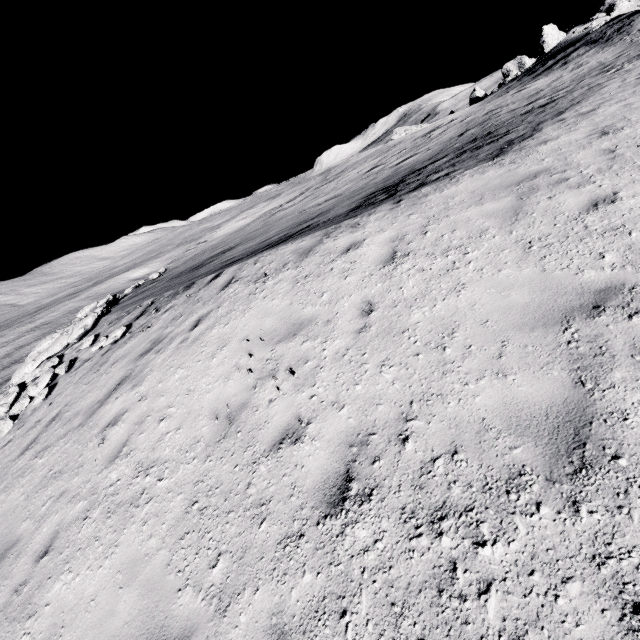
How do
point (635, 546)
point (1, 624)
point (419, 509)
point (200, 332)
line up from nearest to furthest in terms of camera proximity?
point (635, 546) → point (419, 509) → point (1, 624) → point (200, 332)

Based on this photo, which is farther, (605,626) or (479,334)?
(479,334)

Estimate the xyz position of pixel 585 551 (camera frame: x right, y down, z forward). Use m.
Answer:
(1.88, 1.64, 2.27)

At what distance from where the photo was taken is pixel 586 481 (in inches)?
100

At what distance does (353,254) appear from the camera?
6672 millimetres

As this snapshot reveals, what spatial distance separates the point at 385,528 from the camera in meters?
2.91

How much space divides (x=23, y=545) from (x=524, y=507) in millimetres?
6903

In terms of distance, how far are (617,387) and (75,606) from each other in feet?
20.4

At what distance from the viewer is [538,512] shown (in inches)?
99.7

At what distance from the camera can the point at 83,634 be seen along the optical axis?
3420 mm

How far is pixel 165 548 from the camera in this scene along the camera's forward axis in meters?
3.73

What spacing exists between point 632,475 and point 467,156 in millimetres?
10479

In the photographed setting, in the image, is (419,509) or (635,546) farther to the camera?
(419,509)

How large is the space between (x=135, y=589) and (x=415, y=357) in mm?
4166

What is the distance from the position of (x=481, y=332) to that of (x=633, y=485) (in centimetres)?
199

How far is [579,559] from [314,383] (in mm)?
3167

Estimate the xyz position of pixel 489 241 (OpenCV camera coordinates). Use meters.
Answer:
(2.83, -1.31, 5.34)

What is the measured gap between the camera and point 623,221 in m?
4.48

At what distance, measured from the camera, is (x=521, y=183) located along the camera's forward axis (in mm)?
6477

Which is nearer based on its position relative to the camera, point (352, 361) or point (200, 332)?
point (352, 361)

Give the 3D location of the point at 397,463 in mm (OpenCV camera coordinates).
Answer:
(798, 1477, 3293)

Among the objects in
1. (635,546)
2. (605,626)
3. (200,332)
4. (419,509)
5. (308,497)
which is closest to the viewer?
(605,626)

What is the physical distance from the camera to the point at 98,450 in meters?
5.70
